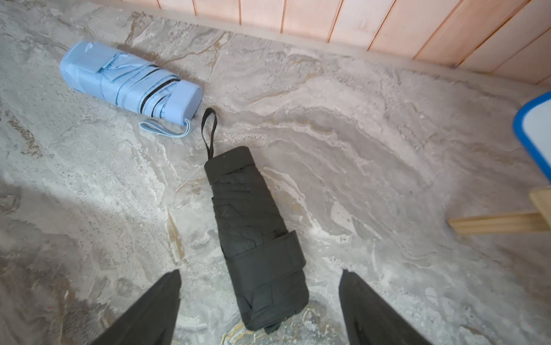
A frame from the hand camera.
Camera-to-point x=422, y=312 range in centimetres?
roughly 21.8cm
Between point x=404, y=13 and point x=143, y=34, what's the distance in centimetres?
roughly 37.1cm
Is point x=328, y=340 or point x=486, y=214 the nearer one?
point x=328, y=340
Can you measure point x=328, y=340 to point x=94, y=121 in centimetres?
roughly 35.5cm
From where this photo was taken, how far away is point x=404, y=13 in centimetres?
roughly 28.2cm
Is the distance from the camera to point x=143, y=34 smaller than the distance from the camera to point x=162, y=83?
no
